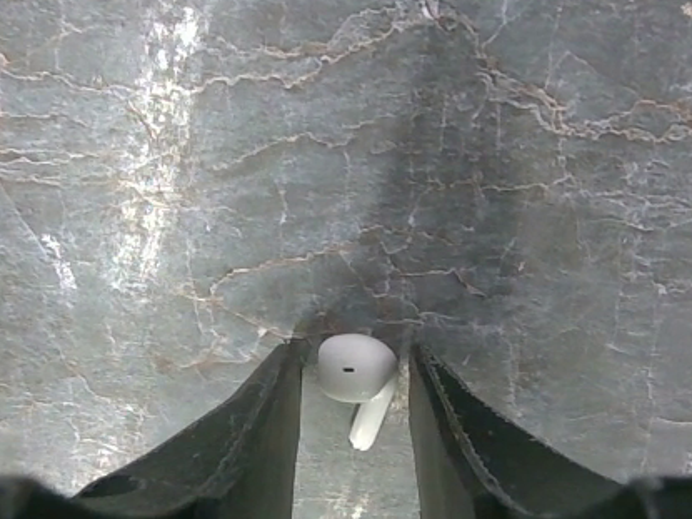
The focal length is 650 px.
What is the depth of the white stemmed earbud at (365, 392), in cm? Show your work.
Real size ~ 1.6 cm
Edge pixels: (324, 392), (394, 392)
Size in the image = 394 - 324 = 70 px
Distance from the camera = focal length * real size / size in the image = 650 * 1.6 / 70 = 14.9 cm
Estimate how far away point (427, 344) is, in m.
0.15
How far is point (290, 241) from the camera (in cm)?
14.3
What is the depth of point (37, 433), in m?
0.17
